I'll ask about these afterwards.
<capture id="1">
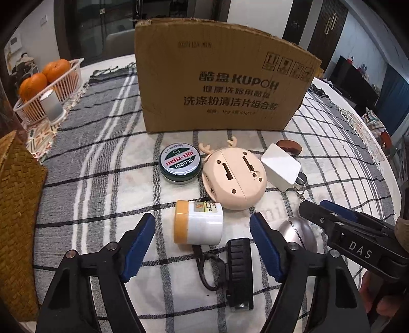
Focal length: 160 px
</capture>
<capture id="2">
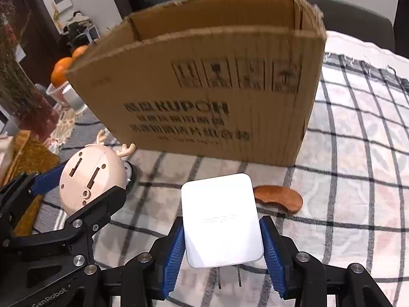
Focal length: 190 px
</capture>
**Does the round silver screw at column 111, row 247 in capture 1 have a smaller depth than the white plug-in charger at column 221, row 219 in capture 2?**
yes

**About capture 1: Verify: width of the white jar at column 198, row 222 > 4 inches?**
no

